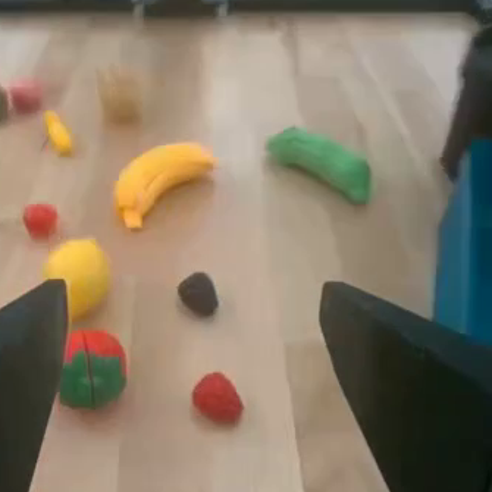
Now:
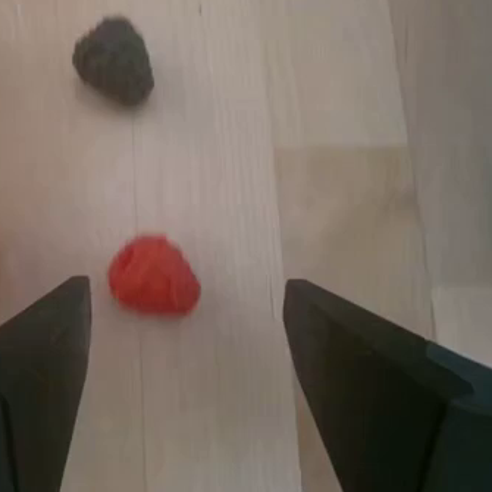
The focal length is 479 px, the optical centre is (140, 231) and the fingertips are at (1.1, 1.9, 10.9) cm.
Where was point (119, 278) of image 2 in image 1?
[198, 392]
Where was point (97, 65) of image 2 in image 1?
[190, 293]
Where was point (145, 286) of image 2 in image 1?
[212, 395]
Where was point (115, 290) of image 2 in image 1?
[196, 401]
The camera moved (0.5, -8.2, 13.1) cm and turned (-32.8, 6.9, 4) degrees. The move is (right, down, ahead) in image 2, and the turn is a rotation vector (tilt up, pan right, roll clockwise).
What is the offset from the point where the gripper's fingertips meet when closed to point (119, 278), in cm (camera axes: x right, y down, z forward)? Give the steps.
Same point in image 1: (198, 392)
Lens distortion: small
With the camera's turn undone = (198, 392) rotated by (32.8, -6.9, -4) degrees = (139, 107)
Parallax in y = 107 - 278 = -171 px
Pixels from centre = 107 - 231 = -124 px
Depth = (focal length · move down - pixels from centre · move ahead) / parallax = (479 · (-8.2) - (-124) · 13.1) / (-171) = (-3927.8 - (-1624.4)) / (-171) = -2303.4 / (-171) = 13.5 cm
Right of the camera = (x - centre x) · depth / focal length = (119 - 140) · 13.5 / 479 = -0.6 cm
Down from the camera = (y - centre y) · depth / focal length = (278 - 231) · 13.5 / 479 = 1.3 cm
From the fingertips = (right, down, depth) - fingertips = (-0.6, 1.3, 13.5) - (1.1, 1.9, 10.9) = (-1.7, -0.6, 2.6) cm
Is that point where the fingertips would close? no
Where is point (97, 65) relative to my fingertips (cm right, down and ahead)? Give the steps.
Same point in image 1: (190, 293)
Lens distortion: small
With the camera's turn undone = (190, 293) rotated by (32.8, -6.9, -4) degrees = (127, 2)
Parallax in y = 2 - 65 = -63 px
Pixels from centre = 2 - 231 = -229 px
Depth = (focal length · move down - pixels from centre · move ahead) / parallax = (479 · (-8.2) - (-229) · 13.1) / (-63) = (-3927.8 - (-2999.9)) / (-63) = -927.9 / (-63) = 14.7 cm
Right of the camera = (x - centre x) · depth / focal length = (97 - 140) · 14.7 / 479 = -1.3 cm
Down from the camera = (y - centre y) · depth / focal length = (65 - 231) · 14.7 / 479 = -5.1 cm
From the fingertips = (right, down, depth) - fingertips = (-1.3, -5.1, 14.7) - (1.1, 1.9, 10.9) = (-2.4, -7.0, 3.8) cm
Is that point where the fingertips would close? no
